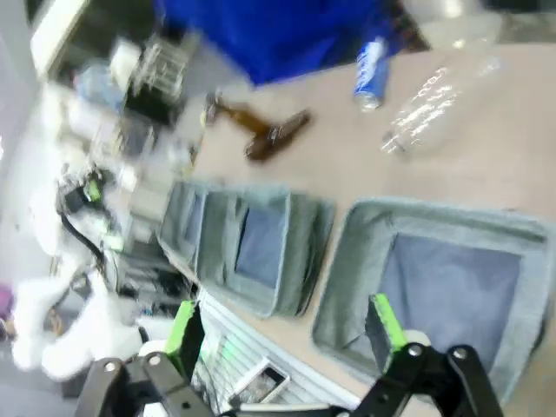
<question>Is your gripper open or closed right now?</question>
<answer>Your gripper is open, with its fingers spread apart.</answer>
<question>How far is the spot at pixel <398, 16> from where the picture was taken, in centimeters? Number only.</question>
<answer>104</answer>
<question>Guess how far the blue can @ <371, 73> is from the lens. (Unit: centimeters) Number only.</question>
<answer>52</answer>
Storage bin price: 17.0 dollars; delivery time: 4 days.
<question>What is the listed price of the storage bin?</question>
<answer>The storage bin is listed at 17.0 dollars.</answer>
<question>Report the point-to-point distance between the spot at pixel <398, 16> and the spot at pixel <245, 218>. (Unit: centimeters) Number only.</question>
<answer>104</answer>
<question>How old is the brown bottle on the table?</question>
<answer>Can't tell from the photo.</answer>
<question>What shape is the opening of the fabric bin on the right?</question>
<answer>It is roughly rectangular with rounded corners.</answer>
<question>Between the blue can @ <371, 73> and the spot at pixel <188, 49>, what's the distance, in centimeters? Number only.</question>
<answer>429</answer>
